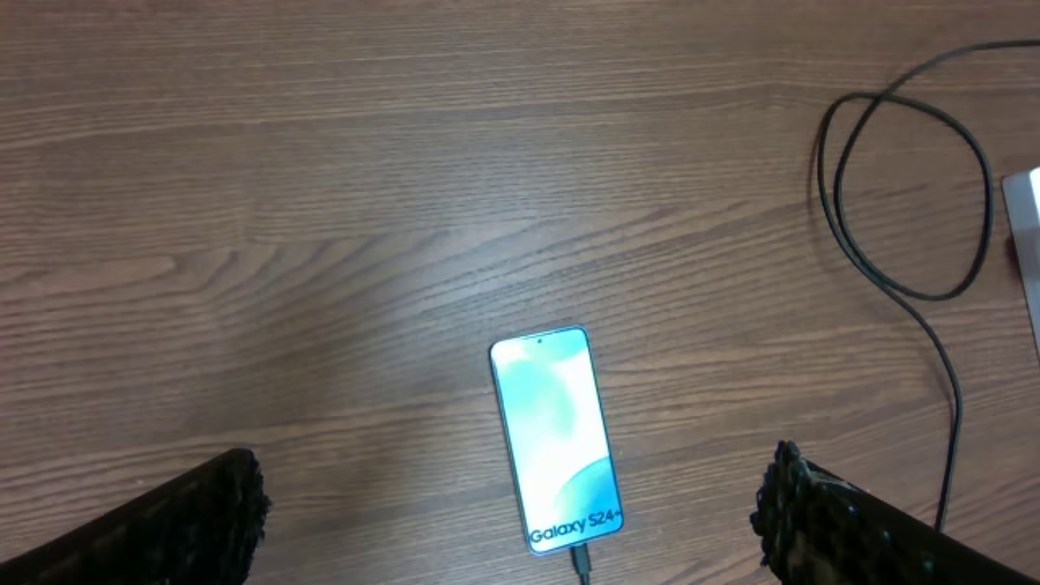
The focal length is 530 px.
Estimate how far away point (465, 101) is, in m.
0.406
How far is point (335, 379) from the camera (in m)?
0.371
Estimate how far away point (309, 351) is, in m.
0.369
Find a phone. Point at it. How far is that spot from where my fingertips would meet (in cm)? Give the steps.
Where the fingertips would meet: pixel (515, 480), depth ≈ 9.5 cm
Phone: pixel (564, 478), depth ≈ 39.0 cm
Ahead = object depth - fingertip depth = 39.0 - 9.5 = 29.5 cm
Right of the fingertips ≈ 3.3 cm
Down from the fingertips ≈ 10.3 cm
Straight-line distance = √(ahead² + right² + down²) = √(29.5² + 3.3² + 10.3²) = 31.4 cm
